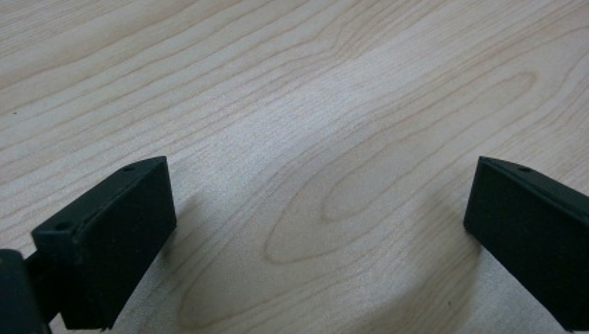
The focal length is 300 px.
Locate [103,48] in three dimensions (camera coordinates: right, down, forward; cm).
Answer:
(-8.0, -5.0, 12.5)

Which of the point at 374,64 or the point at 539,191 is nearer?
the point at 539,191

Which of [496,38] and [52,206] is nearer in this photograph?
[52,206]

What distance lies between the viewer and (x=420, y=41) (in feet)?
0.419

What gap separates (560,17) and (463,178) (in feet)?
0.320

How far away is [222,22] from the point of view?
5.17 inches

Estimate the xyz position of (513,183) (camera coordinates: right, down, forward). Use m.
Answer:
(0.052, 0.004, 0.071)

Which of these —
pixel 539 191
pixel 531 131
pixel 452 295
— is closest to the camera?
pixel 539 191

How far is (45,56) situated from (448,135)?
0.535 ft

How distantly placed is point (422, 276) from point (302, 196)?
0.144 feet

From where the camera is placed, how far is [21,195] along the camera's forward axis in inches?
3.94

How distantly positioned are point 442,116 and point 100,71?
135 mm

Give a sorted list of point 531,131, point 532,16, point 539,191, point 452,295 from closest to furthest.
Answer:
1. point 539,191
2. point 452,295
3. point 531,131
4. point 532,16

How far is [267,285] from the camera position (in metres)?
0.089

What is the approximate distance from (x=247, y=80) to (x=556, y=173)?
116 mm

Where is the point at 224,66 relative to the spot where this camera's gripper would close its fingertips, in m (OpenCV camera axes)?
(-0.038, -0.048, 0.008)

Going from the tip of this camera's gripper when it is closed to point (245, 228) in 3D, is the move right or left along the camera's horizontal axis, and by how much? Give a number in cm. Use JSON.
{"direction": "left", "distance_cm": 2.5}

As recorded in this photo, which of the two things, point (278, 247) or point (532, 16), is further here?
point (532, 16)

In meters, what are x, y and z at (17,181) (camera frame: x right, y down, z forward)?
(-0.094, 0.005, 0.102)

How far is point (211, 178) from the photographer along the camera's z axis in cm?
10.3

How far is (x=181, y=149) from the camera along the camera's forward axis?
0.107 meters

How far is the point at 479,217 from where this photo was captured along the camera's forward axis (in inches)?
3.18

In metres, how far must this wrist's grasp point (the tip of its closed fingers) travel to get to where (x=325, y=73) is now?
0.046

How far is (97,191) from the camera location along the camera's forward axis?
0.215 feet

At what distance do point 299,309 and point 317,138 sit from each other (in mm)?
56

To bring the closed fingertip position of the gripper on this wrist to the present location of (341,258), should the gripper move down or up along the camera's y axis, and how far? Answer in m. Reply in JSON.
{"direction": "down", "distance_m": 0.020}

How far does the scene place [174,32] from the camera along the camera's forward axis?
0.129m
